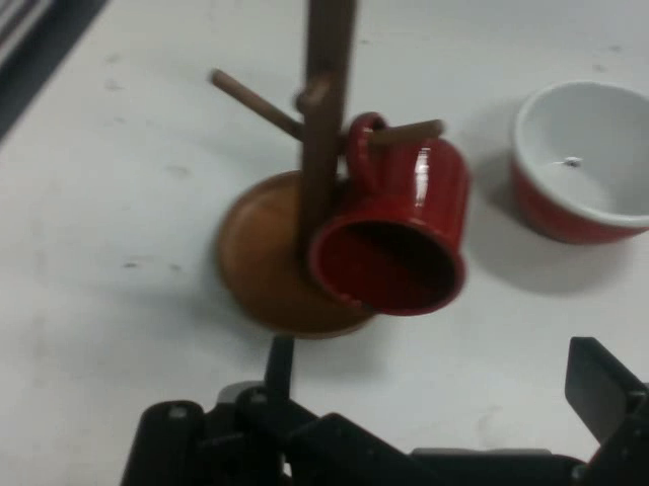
Input: How far is the red mug at (401,237) from where the picture was taken?
Output: 42 cm
Input: Tell me the distance from the viewpoint to point (249,344).
Output: 45 cm
Input: How much distance separates the camera from the bowl at (588,157)?
Output: 55 cm
Input: How far into the scene is point (229,253), counting from the camera?
Output: 48 cm
Input: Camera distance of point (127,349)?
Output: 44 cm
